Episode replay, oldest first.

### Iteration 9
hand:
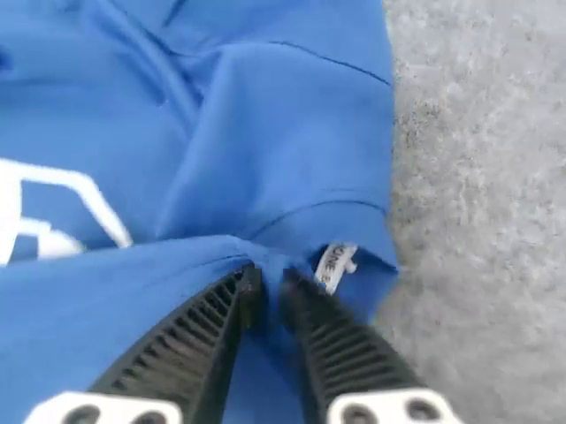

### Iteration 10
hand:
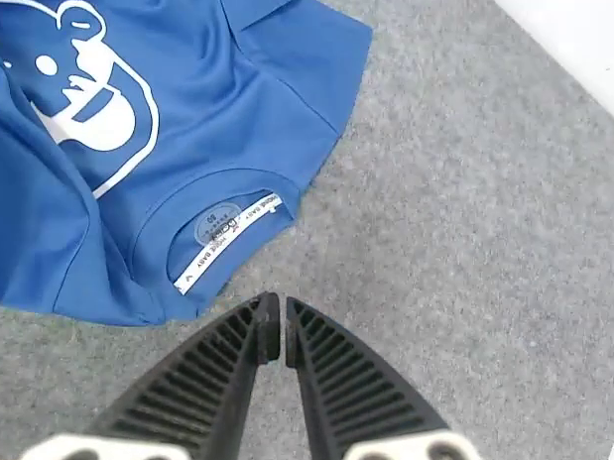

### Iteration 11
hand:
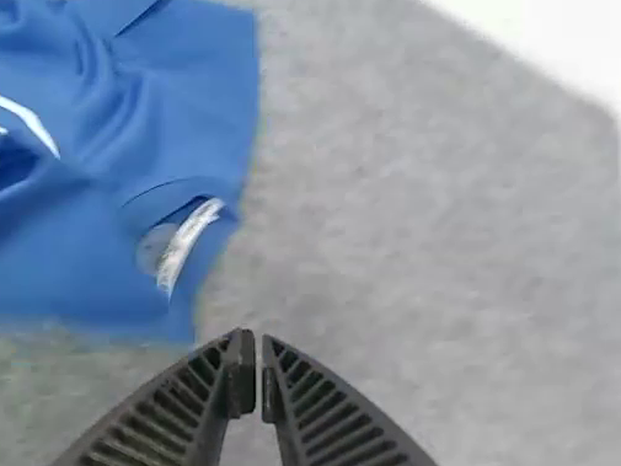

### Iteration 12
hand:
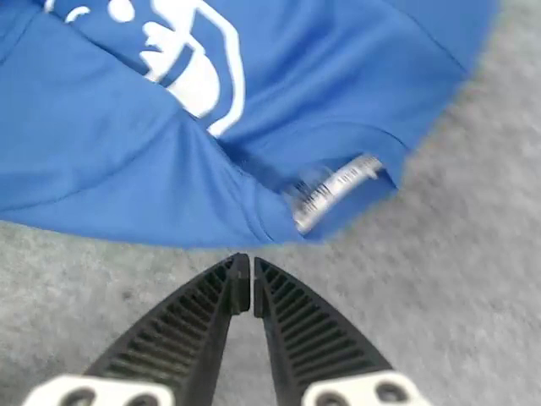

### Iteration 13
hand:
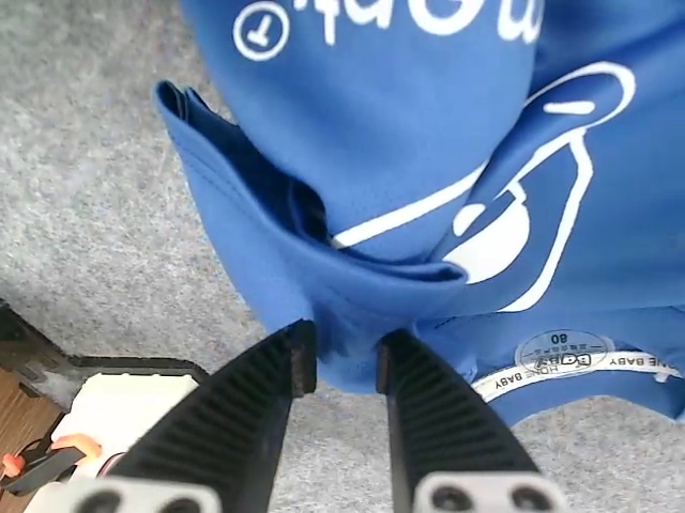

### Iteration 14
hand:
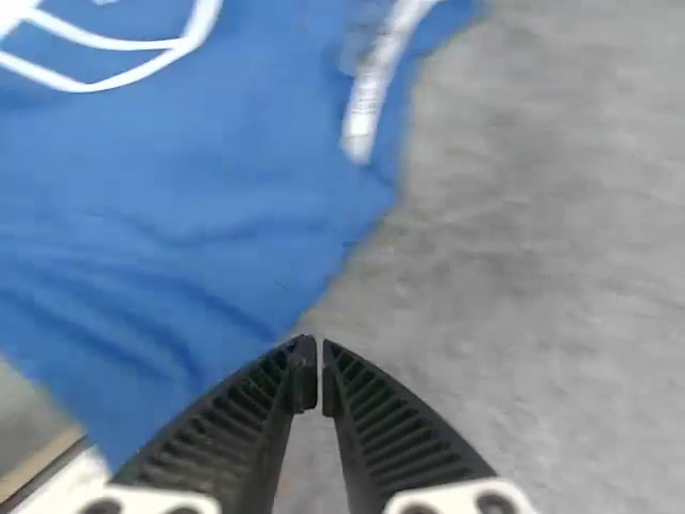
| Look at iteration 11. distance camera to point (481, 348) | 40.3 centimeters |
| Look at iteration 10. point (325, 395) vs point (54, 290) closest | point (325, 395) |
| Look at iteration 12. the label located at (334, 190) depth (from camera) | 22.3 centimeters |
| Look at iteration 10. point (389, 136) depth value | 37.2 centimeters |
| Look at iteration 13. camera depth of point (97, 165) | 17.2 centimeters |
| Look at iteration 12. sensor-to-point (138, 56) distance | 20.6 centimeters |
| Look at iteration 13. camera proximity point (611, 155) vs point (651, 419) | point (611, 155) |
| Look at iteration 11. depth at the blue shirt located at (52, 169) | 29.2 centimeters |
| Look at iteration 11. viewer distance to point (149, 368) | 29.5 centimeters |
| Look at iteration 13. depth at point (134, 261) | 19.5 centimeters |
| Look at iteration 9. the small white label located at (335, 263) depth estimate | 13.3 centimeters |
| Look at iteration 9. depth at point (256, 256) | 13.2 centimeters |
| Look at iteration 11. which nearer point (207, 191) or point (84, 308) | point (84, 308) |
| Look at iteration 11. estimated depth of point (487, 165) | 47.5 centimeters |
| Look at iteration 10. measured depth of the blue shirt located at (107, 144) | 28.5 centimeters |
